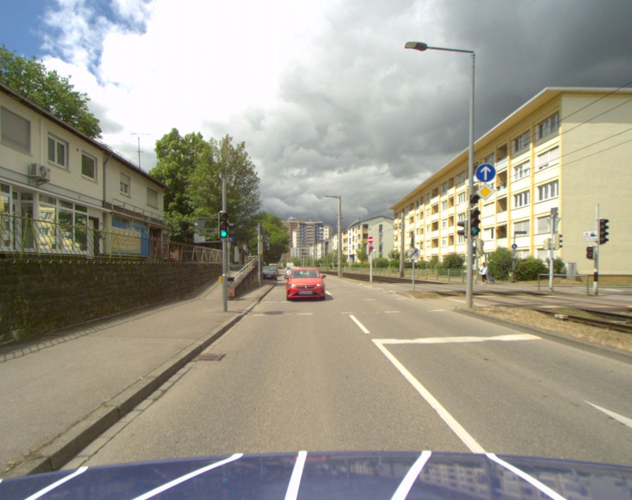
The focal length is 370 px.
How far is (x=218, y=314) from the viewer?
1184 centimetres

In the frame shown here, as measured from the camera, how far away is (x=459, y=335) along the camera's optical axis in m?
8.36

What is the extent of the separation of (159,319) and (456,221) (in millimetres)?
45913

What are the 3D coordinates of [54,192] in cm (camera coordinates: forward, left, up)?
(1617, 1180, 255)

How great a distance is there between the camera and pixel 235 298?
53.8ft

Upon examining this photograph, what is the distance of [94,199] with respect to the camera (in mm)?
19549

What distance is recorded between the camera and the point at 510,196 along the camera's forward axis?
36.0m

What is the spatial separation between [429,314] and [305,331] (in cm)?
477

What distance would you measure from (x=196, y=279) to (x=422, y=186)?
165 ft

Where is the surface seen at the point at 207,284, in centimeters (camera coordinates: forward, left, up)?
(2103, 637, -202)

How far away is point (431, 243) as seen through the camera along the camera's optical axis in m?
59.8

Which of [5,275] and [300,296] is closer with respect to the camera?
[5,275]

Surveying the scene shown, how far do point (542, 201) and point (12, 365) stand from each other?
35.6m

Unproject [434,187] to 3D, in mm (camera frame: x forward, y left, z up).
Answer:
(58857, -18497, 9573)

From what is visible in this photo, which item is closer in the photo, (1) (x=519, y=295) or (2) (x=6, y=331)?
(2) (x=6, y=331)

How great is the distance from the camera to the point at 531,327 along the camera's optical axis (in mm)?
9371

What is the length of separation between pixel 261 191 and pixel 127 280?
19.6 meters

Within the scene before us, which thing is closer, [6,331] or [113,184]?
[6,331]

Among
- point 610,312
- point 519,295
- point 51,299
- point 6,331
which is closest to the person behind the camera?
point 6,331

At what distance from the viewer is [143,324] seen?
31.2ft

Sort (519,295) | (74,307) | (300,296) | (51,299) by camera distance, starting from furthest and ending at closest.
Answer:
(519,295) → (300,296) → (74,307) → (51,299)

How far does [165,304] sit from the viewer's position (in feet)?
46.2

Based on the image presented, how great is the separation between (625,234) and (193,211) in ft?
116
